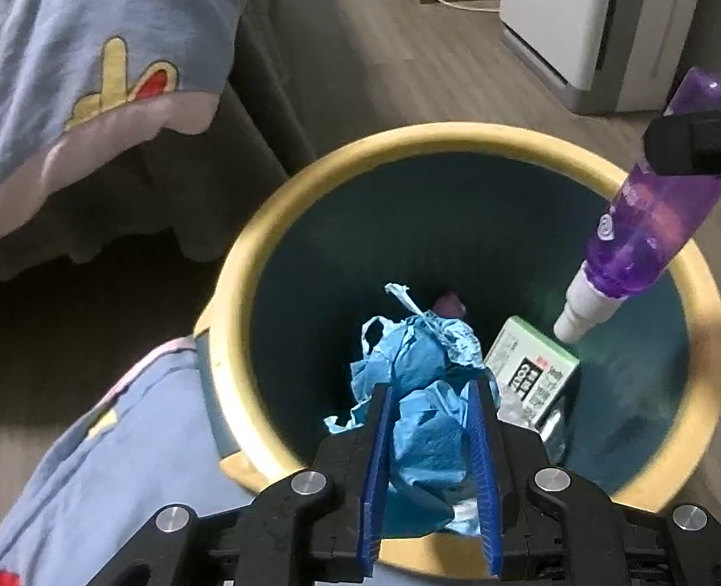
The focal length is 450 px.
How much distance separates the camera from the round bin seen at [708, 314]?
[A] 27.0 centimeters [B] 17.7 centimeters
B
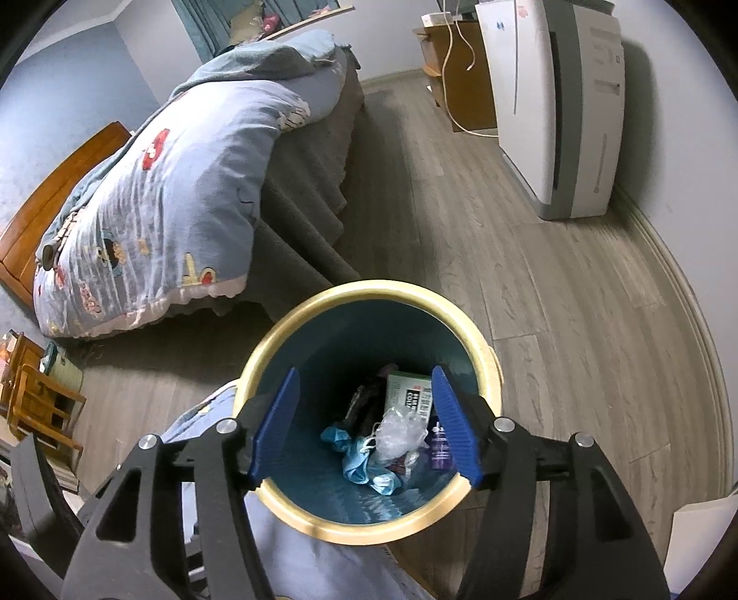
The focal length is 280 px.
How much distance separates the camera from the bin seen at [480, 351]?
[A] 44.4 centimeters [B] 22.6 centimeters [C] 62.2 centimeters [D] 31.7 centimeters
B
